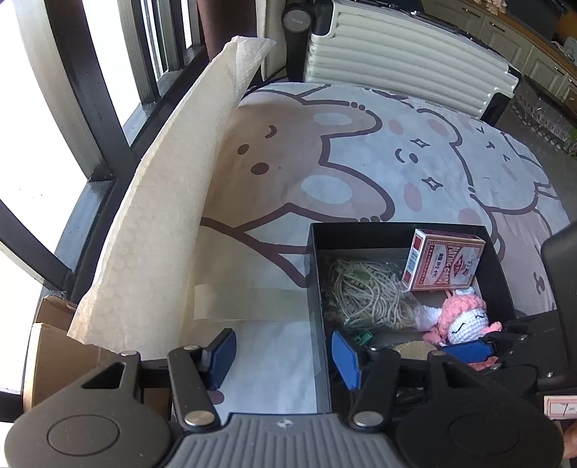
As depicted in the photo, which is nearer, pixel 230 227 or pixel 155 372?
pixel 155 372

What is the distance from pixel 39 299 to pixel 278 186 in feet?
0.963

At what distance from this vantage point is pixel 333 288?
0.840ft

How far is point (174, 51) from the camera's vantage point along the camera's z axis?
1.286 feet

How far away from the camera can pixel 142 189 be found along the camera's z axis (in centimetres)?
16.2

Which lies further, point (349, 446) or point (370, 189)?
point (370, 189)

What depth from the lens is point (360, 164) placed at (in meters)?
0.380

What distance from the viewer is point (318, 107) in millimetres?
452

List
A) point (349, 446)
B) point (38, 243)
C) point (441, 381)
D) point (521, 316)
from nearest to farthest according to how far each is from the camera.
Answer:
point (349, 446) → point (441, 381) → point (38, 243) → point (521, 316)

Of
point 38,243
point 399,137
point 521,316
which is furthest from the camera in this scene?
point 399,137

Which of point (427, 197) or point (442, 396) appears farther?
point (427, 197)

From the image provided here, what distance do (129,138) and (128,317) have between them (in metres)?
0.266

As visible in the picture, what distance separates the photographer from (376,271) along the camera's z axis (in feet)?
0.896

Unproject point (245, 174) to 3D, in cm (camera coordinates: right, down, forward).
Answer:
(-5.4, -7.7, 36.0)

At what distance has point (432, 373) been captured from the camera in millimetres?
76

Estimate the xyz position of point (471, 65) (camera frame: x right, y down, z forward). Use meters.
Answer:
(0.361, -0.357, 0.419)

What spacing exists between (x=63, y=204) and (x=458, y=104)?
705mm

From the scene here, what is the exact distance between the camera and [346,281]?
0.855ft

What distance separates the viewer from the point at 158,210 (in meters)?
0.173

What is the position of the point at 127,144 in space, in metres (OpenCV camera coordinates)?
(-0.181, -0.109, 0.282)

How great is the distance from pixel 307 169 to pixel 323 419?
336 mm

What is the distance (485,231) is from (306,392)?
242mm

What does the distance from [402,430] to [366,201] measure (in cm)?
31.3
